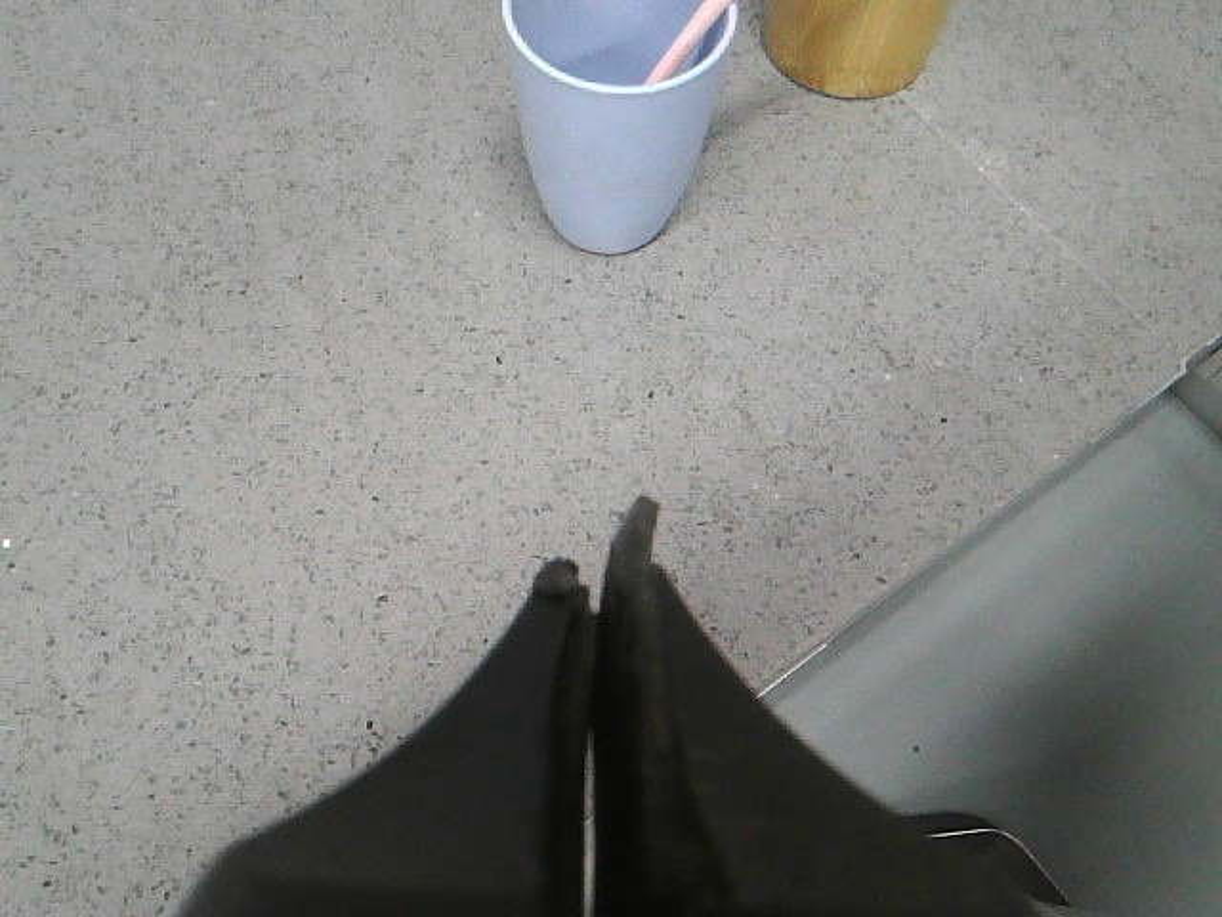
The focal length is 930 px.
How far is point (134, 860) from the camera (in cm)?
28.9
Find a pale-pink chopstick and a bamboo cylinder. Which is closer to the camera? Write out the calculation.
Pale-pink chopstick: pixel (673, 62), depth ≈ 32.5 cm
Bamboo cylinder: pixel (850, 48), depth ≈ 41.8 cm
Comparison: 32.5 < 41.8
Answer: pale-pink chopstick
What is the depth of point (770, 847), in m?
0.06
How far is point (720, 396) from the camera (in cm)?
37.0
